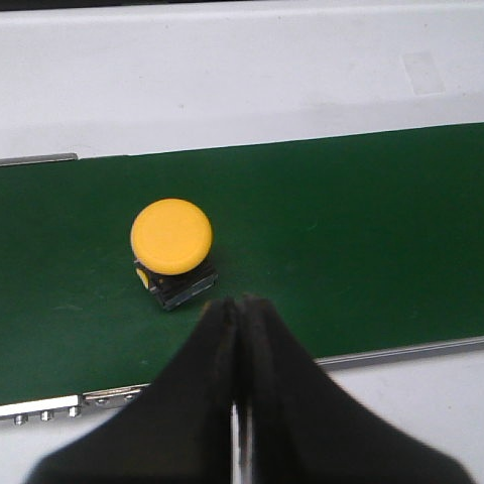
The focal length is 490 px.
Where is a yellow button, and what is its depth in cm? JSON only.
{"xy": [171, 229], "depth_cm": 24.8}
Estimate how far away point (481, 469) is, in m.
0.330
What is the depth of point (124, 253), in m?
0.305
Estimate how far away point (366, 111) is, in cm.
44.1
